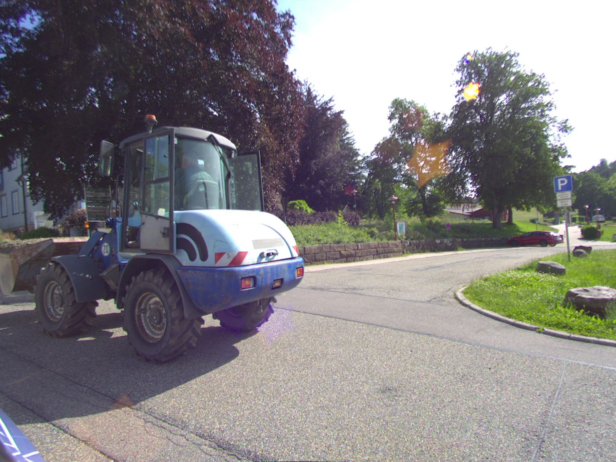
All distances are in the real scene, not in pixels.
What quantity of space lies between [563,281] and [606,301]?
297cm

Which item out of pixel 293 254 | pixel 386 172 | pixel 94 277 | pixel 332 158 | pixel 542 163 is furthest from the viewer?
pixel 386 172

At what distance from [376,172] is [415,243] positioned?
4575cm

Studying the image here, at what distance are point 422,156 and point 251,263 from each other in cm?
7401

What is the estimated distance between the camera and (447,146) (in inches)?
1570

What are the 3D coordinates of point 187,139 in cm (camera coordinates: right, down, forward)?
(-127, -93, 402)

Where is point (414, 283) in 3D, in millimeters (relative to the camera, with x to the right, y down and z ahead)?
(2675, 1280, 9742)

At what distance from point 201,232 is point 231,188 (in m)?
0.90

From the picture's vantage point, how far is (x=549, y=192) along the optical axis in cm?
4028

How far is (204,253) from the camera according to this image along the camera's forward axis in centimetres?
393

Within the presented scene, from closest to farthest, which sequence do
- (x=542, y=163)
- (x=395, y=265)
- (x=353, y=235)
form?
(x=395, y=265) < (x=353, y=235) < (x=542, y=163)

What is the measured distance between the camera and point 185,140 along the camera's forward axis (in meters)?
4.01

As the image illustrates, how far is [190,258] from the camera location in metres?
4.06

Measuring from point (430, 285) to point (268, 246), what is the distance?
631cm

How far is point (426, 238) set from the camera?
28.5m

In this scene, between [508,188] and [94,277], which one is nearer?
[94,277]

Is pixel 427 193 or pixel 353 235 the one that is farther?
pixel 427 193

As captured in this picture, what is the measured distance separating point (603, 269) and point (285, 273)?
33.1ft

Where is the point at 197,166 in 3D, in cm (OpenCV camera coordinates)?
(-133, -76, 460)

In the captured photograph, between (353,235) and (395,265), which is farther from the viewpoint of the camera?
(353,235)

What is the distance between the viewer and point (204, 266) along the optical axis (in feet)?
13.0

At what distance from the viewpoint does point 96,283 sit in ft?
16.6

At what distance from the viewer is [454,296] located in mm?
7810
